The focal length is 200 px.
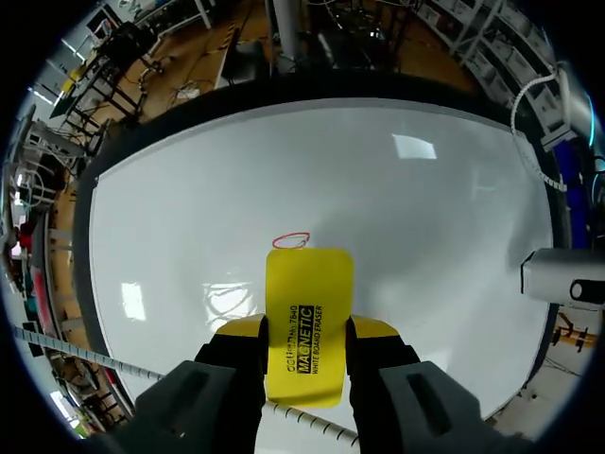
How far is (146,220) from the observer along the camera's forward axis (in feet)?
0.621

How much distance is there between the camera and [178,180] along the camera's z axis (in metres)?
0.192

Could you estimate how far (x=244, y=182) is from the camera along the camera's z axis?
0.187m

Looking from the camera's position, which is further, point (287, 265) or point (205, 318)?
point (205, 318)

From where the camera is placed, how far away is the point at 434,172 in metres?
0.179

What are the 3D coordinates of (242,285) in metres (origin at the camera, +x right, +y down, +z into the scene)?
(-0.061, 0.051, 0.177)

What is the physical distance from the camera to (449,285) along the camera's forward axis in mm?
167

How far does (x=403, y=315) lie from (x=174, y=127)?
0.360 meters

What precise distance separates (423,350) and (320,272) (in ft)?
0.560

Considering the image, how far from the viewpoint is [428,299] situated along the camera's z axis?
16.7 centimetres

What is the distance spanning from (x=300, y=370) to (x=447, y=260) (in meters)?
0.176

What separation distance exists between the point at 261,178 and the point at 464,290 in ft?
0.826

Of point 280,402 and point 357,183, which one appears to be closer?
point 280,402

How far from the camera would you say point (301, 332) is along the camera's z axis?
0.312 feet

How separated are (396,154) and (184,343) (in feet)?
1.039

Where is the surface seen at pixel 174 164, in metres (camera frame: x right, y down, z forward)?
(-0.163, -0.083, 0.195)

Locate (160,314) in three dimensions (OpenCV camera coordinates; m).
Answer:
(-0.178, 0.100, 0.177)

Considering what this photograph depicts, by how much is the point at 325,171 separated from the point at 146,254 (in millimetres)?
232

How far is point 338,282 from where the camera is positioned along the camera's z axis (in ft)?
0.328

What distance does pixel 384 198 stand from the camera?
0.179m
